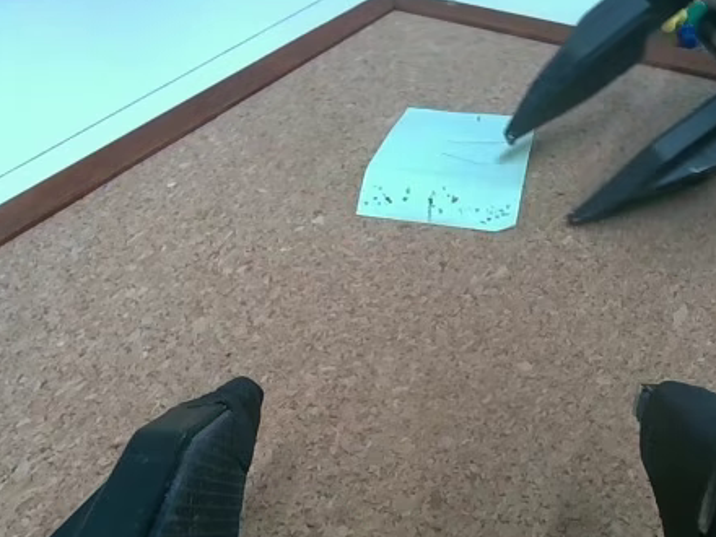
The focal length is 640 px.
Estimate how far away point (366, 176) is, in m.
0.220
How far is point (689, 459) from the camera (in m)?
0.084
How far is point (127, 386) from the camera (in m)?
0.159
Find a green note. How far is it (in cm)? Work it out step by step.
Pixel: (445, 168)
Endpoints: (374, 158), (522, 177)
Span in pixels = √((522 - 374)² + (177 - 158)²) = 149 px
Real span ≈ 5.3 cm
Distance from the camera = focal length × real span / span in pixels = 640 × 5.3 / 149 = 22.8 cm
